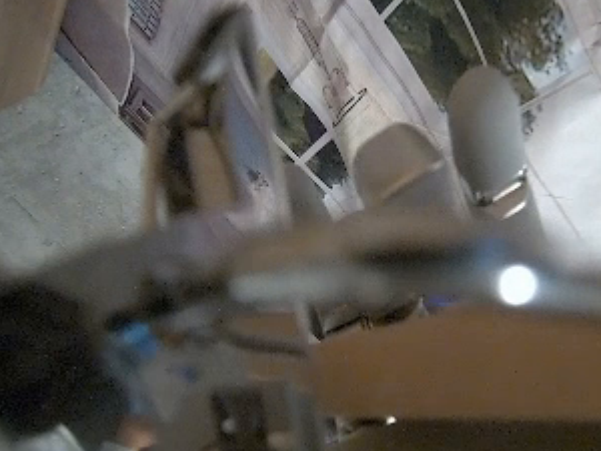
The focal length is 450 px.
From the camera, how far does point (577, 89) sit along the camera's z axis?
0.32m

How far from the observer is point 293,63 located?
1.921ft

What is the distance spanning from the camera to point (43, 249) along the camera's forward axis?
861 millimetres

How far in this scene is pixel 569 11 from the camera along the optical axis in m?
0.30

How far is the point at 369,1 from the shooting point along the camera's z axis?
1.438 ft

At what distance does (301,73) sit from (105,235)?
0.53 meters

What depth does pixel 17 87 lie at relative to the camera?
0.86m

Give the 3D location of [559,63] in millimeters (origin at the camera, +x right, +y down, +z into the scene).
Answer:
(196, -113, 322)

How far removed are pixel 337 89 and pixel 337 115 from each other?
3.9 cm

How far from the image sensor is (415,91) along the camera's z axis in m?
0.45

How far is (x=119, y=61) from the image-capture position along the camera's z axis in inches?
30.91

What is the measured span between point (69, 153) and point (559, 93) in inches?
33.22

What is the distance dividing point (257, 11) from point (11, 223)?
554mm

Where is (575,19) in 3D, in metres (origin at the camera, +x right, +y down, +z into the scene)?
(0.194, -0.133, 0.301)

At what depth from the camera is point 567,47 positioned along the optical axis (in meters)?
0.31

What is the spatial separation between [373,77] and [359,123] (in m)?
0.06

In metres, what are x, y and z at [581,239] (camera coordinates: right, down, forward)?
(0.274, 0.011, 0.393)
